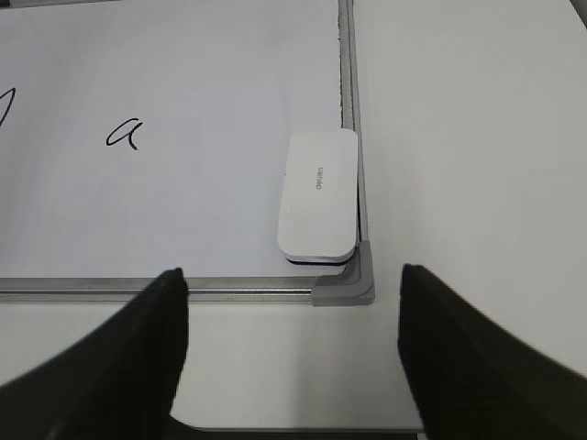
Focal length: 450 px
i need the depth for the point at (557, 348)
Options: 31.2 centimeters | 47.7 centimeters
31.2 centimeters
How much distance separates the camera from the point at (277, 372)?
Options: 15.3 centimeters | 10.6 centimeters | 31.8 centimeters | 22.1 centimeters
31.8 centimeters
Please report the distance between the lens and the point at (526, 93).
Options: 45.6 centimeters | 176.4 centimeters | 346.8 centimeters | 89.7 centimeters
45.6 centimeters
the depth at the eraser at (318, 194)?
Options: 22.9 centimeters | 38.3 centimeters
38.3 centimeters
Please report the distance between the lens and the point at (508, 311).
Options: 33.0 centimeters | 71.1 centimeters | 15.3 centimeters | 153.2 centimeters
33.0 centimeters
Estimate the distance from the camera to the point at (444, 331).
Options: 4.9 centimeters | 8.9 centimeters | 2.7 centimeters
8.9 centimeters
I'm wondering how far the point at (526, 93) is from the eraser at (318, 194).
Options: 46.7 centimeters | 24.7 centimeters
24.7 centimeters
